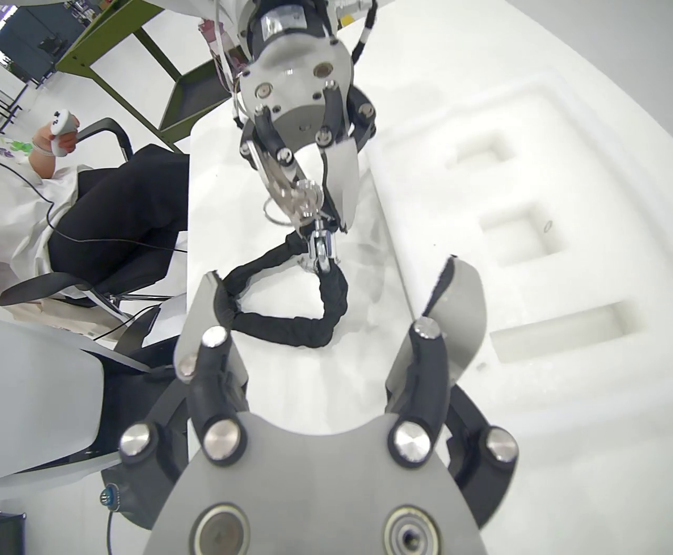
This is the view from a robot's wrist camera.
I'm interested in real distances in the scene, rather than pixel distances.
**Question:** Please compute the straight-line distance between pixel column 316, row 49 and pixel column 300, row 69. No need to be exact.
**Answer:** around 17 mm

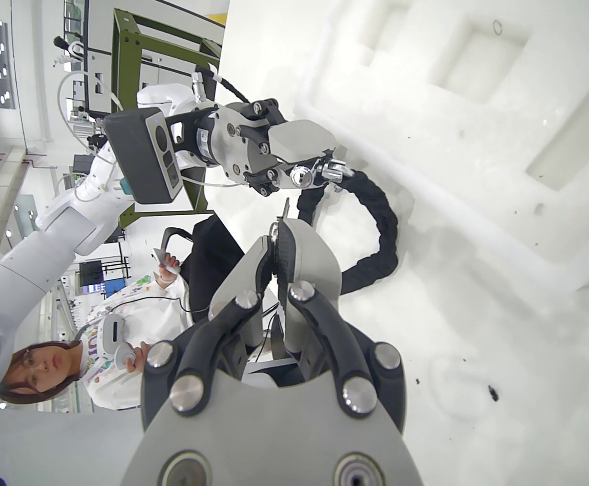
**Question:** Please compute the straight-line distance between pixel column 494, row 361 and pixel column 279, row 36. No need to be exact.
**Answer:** around 488 mm

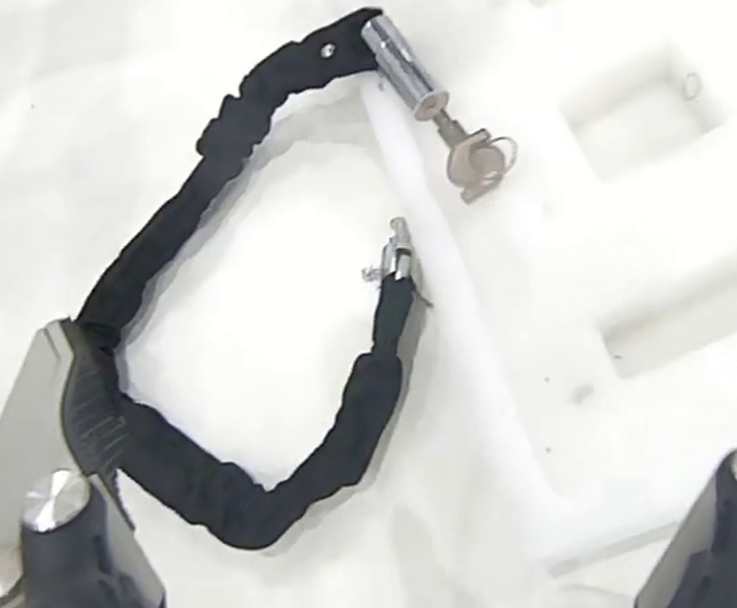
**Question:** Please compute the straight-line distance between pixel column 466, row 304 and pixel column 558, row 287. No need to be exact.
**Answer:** around 36 mm

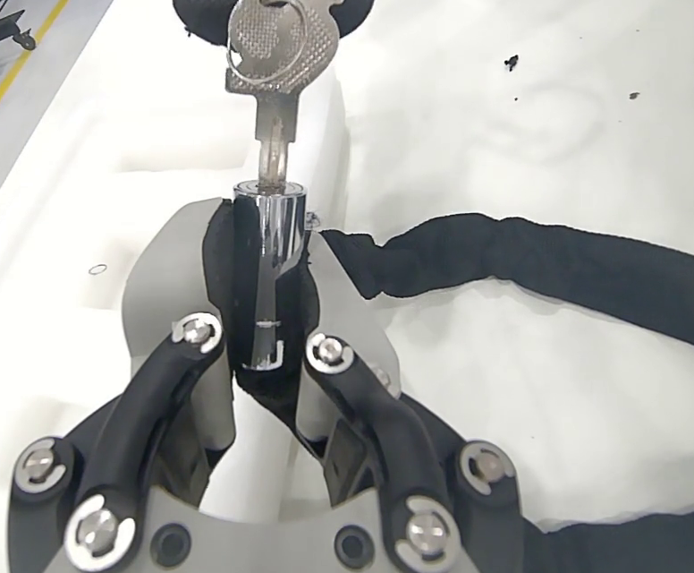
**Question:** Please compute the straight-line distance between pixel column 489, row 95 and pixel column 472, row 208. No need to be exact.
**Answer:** around 94 mm

